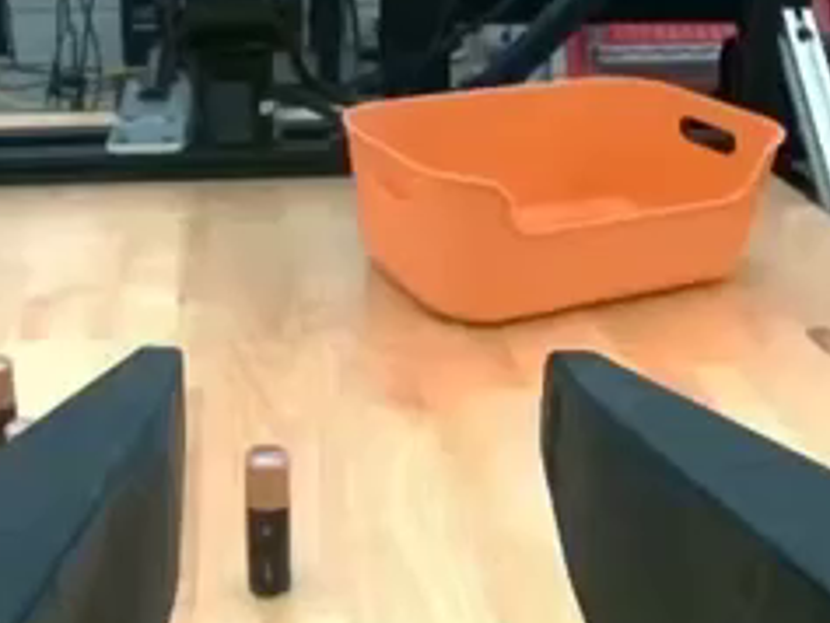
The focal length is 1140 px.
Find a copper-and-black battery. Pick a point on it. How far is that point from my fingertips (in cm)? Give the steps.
Where the fingertips would meet: pixel (388, 399), depth ≈ 11.0 cm
Copper-and-black battery: pixel (267, 463), depth ≈ 37.3 cm
Forward = object depth - fingertip depth = 37.3 - 11.0 = 26.3 cm
Right of the fingertips ≈ -1.5 cm
Down from the fingertips ≈ 6.7 cm
Distance = sqrt(forward^2 + right^2 + down^2) = sqrt(26.3^2 + (-1.5)^2 + 6.7^2) = 27.2 cm
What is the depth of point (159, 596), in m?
0.093
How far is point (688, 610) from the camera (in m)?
0.078
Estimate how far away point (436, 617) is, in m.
0.360
